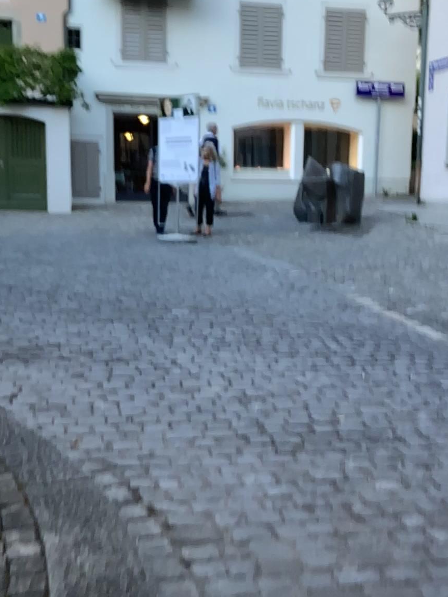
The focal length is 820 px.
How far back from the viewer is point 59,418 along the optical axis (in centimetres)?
392

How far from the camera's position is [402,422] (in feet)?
14.1

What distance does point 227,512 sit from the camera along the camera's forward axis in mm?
3095

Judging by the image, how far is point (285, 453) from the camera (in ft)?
12.4

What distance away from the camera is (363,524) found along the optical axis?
3.04 m

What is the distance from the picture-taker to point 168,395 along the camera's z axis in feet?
14.9

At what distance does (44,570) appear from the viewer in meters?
2.34

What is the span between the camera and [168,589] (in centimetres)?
245

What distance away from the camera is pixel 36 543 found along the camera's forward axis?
2502 millimetres
